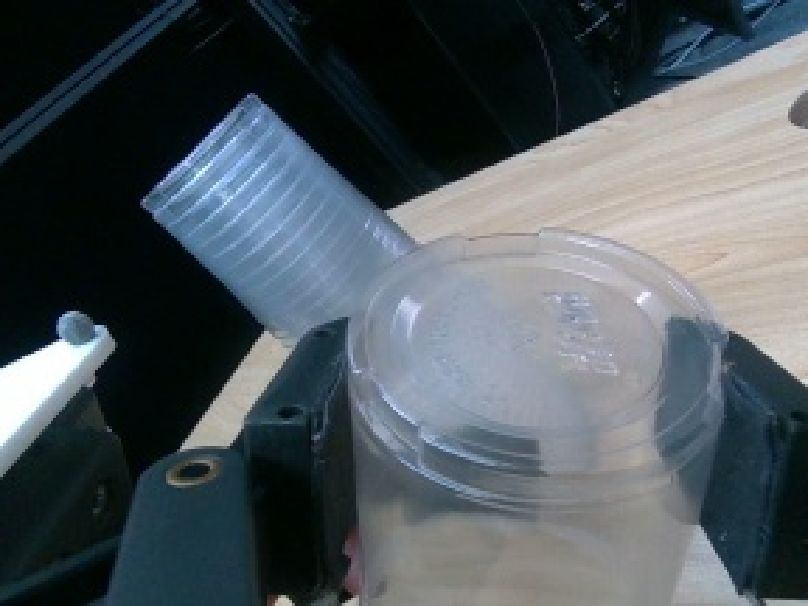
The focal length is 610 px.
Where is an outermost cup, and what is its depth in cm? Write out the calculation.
Location: (534, 343)
Edges: (354, 451), (714, 451)
Apparent span = 714 - 354 = 360 px
Physical span ≈ 4.9 cm
Distance from the camera = focal length * physical span / apparent span = 610 * 4.9 / 360 = 8.3 cm
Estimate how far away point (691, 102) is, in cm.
40.0
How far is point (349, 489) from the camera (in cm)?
8.8
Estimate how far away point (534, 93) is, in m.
1.480
